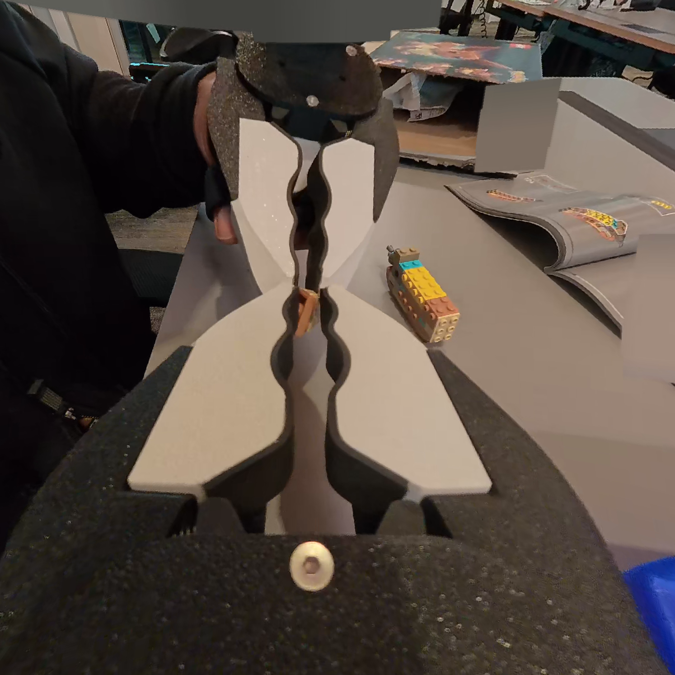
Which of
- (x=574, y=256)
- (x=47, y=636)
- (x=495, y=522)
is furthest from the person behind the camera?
(x=574, y=256)

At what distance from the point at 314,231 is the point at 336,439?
112 mm

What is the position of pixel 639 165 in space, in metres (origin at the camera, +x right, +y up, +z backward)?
(0.375, 0.218, -0.474)

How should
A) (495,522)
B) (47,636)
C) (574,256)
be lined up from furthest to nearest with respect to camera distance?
(574,256) → (495,522) → (47,636)

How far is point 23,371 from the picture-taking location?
16.8 cm

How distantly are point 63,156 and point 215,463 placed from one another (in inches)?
10.85

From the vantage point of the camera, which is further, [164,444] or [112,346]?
[112,346]

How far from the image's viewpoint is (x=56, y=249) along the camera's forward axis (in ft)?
0.674

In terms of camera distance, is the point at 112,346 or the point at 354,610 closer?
the point at 354,610

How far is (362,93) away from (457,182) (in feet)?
0.939

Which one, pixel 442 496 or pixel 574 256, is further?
pixel 574 256

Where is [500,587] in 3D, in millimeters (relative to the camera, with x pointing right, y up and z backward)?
(21, -32, -52)

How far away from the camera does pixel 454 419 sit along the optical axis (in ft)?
0.260

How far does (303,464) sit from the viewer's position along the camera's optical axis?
0.661 feet

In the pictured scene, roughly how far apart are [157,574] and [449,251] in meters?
0.332

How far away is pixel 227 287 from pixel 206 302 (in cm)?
2.3

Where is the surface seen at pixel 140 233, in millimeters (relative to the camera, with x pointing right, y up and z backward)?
(-910, 479, -1575)

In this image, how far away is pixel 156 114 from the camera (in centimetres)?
26.2

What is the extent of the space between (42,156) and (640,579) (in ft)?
1.170

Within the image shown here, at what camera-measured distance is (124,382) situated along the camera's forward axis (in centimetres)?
25.3

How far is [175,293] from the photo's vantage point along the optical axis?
277mm

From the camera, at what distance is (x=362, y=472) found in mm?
71

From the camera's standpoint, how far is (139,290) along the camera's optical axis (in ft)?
1.372
